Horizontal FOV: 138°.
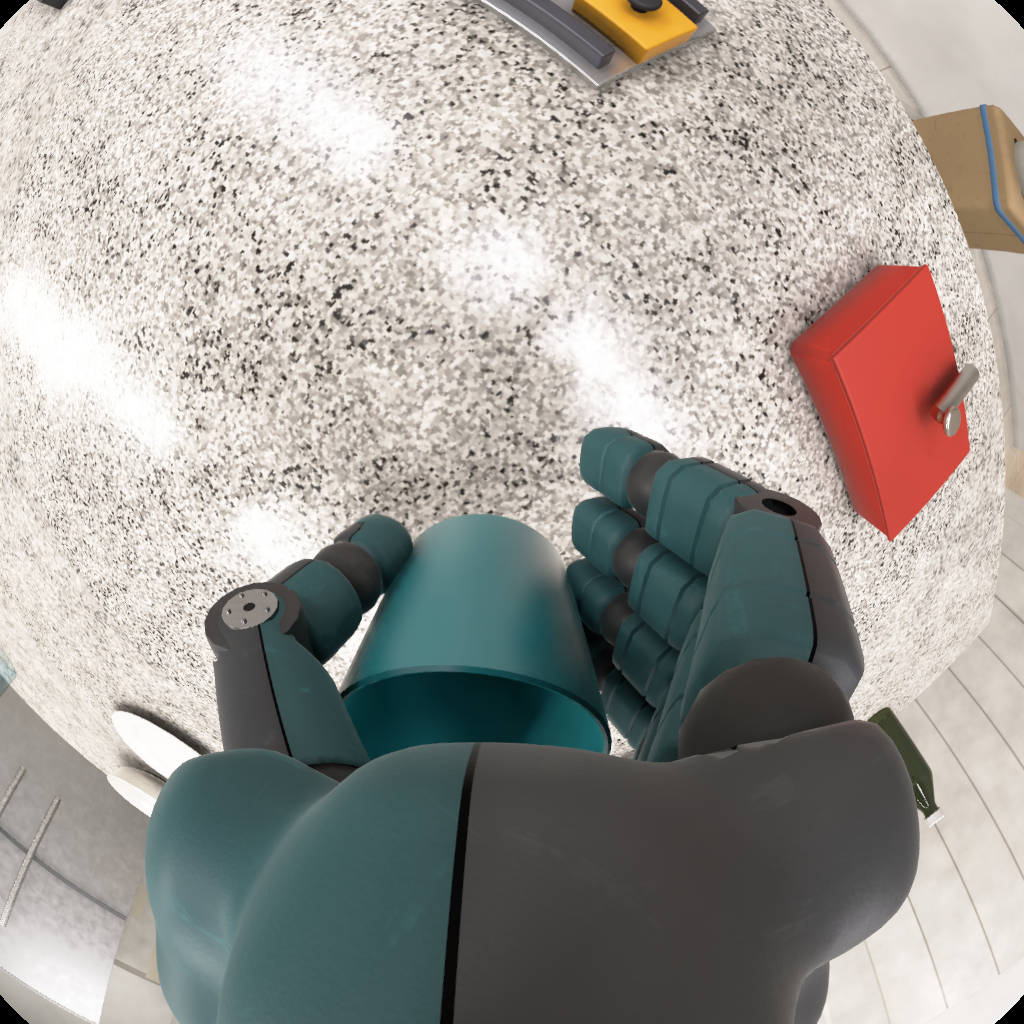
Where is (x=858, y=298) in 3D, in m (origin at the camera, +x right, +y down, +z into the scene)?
(0.241, -0.149, 0.199)

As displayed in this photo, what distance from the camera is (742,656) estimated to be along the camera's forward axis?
0.052 m

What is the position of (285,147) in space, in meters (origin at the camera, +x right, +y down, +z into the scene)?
(-0.144, -0.231, 0.170)

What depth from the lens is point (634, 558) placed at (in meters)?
0.135

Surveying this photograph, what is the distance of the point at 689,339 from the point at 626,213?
89mm

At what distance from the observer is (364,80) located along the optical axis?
6.04 inches

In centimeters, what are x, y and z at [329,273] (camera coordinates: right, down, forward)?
(-11.1, -14.6, 21.4)

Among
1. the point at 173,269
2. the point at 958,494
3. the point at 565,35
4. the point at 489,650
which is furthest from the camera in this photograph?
the point at 958,494

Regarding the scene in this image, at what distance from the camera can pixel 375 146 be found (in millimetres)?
178

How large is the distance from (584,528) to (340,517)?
201 millimetres

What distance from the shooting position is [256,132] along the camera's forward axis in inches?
6.34

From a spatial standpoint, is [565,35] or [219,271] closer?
[565,35]

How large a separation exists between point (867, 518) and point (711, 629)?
1.136ft

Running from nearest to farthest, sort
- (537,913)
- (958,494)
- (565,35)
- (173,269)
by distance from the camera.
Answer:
1. (537,913)
2. (565,35)
3. (173,269)
4. (958,494)

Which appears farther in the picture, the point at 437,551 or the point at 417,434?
the point at 417,434

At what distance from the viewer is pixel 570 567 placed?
174 mm

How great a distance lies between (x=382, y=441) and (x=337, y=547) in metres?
0.139

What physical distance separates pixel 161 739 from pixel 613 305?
2.738ft

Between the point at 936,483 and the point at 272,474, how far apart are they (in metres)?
0.530

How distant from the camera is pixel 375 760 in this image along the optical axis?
0.116 feet

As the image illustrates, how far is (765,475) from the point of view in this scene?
28.2 centimetres

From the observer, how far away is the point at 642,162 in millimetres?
187

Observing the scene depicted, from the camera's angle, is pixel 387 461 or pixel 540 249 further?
pixel 387 461
